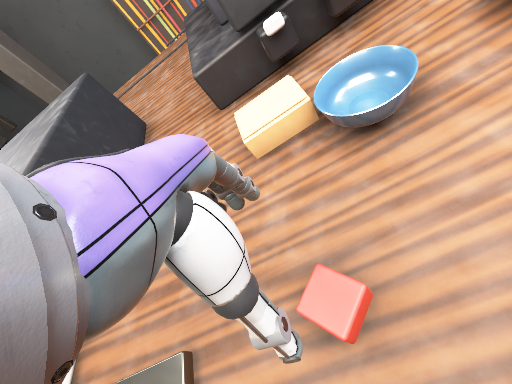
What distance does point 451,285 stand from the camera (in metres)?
0.212

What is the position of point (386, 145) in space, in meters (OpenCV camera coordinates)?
(0.162, -0.058, 0.313)

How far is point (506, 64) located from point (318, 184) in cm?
24.8

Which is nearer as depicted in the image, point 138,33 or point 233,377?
point 233,377

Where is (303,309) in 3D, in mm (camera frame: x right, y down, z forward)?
(43, 107, 229)

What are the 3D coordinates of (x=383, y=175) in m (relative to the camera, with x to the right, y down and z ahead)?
(0.149, -0.019, 0.295)

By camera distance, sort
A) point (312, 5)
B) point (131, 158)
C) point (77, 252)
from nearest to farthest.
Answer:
point (77, 252), point (131, 158), point (312, 5)

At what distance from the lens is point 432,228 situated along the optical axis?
0.241 m

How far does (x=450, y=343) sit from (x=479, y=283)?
53 millimetres

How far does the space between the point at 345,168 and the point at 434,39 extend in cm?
23.9

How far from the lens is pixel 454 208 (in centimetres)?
24.0

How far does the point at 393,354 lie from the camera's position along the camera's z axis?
0.682ft

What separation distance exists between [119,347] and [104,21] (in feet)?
8.860

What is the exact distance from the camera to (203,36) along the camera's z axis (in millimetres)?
620

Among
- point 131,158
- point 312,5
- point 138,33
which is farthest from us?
point 138,33

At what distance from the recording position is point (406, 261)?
0.779ft

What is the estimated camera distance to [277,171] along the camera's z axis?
388mm

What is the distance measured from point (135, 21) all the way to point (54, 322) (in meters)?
2.720

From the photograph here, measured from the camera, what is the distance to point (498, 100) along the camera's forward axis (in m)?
0.271

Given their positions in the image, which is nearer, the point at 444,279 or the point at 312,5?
the point at 444,279

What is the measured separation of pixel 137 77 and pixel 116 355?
3.945 ft

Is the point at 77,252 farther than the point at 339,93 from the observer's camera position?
No

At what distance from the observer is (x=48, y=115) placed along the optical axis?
57.3 cm
